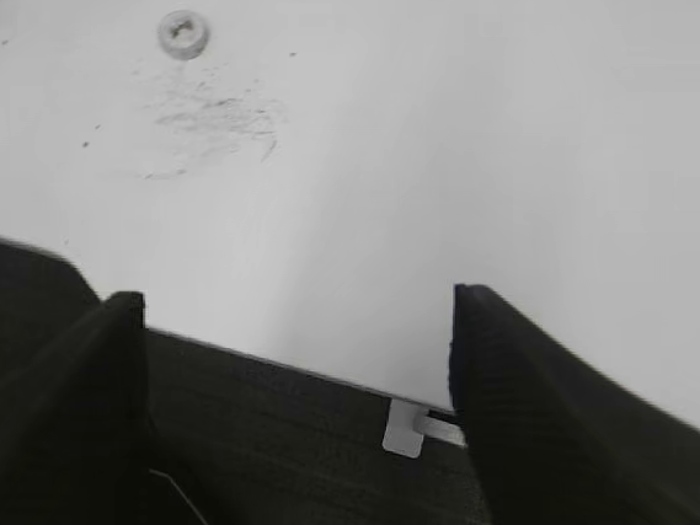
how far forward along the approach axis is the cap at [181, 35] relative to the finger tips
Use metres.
About 0.29 m, forward only.
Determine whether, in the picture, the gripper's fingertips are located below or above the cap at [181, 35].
The gripper's fingertips appear below the cap at [181, 35] in the picture.
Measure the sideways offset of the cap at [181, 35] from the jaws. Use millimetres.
For the cap at [181, 35]: 71 mm left.
